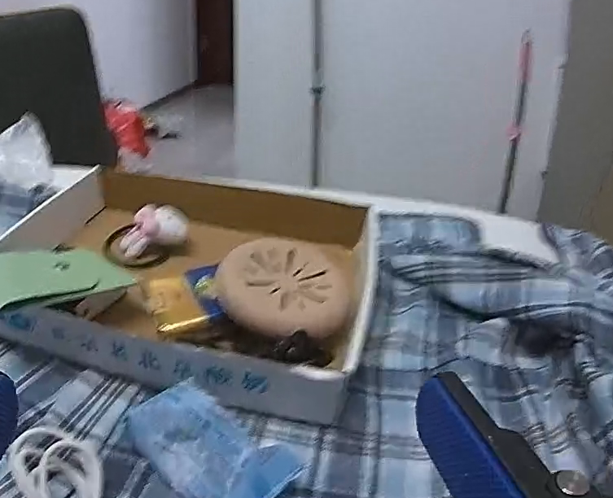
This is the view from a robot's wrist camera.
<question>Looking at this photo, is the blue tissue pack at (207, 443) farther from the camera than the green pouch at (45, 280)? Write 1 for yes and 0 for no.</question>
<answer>0</answer>
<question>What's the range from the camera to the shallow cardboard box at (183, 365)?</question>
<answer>Around 24.1 cm</answer>
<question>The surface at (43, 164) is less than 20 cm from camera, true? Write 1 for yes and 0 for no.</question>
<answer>0</answer>
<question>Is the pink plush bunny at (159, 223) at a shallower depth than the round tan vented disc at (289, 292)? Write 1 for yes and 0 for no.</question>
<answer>0</answer>
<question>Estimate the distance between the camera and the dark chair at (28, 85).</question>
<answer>Around 95.9 cm</answer>
